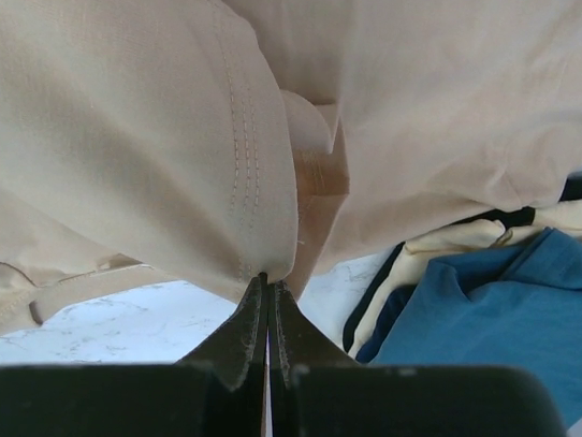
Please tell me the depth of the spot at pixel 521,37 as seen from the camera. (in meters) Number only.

0.18

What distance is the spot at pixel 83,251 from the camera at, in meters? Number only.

0.21

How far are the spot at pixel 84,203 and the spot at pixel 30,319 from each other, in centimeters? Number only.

14

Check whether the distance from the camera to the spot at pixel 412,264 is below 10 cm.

No

